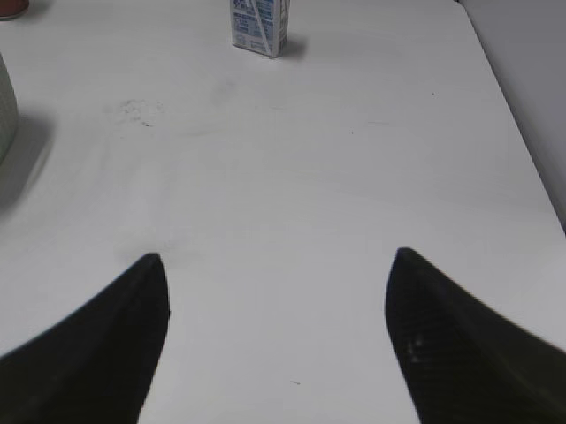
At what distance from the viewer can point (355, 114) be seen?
0.499 m

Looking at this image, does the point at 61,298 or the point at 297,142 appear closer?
the point at 61,298

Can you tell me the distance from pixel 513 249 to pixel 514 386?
37.7 centimetres

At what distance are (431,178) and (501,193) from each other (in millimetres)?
69

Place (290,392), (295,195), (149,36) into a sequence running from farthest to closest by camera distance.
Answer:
(149,36) → (295,195) → (290,392)

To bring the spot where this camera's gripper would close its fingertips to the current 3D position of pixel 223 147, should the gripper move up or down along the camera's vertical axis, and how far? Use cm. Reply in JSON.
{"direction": "up", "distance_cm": 7.6}

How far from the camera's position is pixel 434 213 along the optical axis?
16.41 inches

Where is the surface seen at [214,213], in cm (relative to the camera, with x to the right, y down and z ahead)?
(-6.6, 1.6, 40.6)

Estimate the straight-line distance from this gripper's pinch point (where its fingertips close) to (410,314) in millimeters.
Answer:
36

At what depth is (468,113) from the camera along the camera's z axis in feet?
1.665

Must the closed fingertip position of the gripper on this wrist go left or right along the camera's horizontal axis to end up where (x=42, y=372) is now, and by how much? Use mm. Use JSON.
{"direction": "left", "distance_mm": 37}

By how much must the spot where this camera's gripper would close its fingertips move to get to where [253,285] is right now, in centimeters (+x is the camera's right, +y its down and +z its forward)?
(-2.5, 5.0, 24.1)

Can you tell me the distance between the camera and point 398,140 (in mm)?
475

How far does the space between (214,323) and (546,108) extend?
17.04 inches

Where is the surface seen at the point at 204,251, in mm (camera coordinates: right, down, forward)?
(-70, 49, 380)

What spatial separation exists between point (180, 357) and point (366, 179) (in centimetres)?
24.0

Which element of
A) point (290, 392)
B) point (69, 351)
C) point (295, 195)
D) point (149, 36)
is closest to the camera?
point (69, 351)

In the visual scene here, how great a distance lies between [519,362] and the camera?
0.225 feet

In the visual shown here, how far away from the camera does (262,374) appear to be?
0.319m

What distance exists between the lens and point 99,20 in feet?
1.925

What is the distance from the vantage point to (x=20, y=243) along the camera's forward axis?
1.239 feet

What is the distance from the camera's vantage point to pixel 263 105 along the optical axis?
1.640 feet

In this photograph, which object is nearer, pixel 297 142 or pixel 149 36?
pixel 297 142

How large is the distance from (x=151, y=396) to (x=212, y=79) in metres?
0.356

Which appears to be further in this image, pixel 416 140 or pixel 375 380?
pixel 416 140

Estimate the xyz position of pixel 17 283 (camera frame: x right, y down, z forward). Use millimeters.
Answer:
(-217, 71, 355)

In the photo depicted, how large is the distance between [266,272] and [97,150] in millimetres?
222
